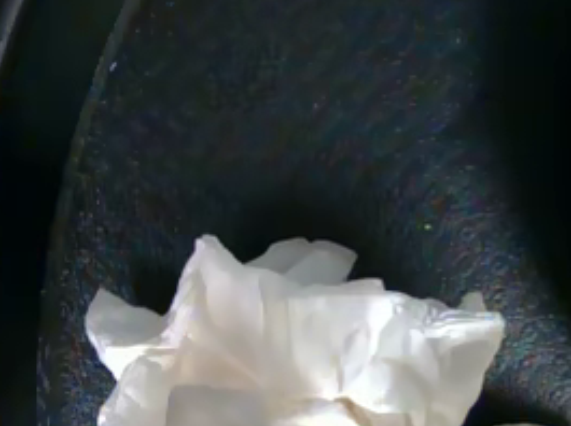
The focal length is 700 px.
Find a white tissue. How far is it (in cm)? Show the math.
Position in the image: (300, 377)
Edge pixels: (109, 401), (480, 385)
Size in the image = √((480 − 109)² + (401 − 385)²) = 371 px
Actual size ≈ 5.3 cm
Depth = focal length × actual size / size in the image = 700 × 5.3 / 371 = 10.0 cm
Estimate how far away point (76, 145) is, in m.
0.121
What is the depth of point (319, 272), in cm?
11.3
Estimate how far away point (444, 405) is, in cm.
10.4
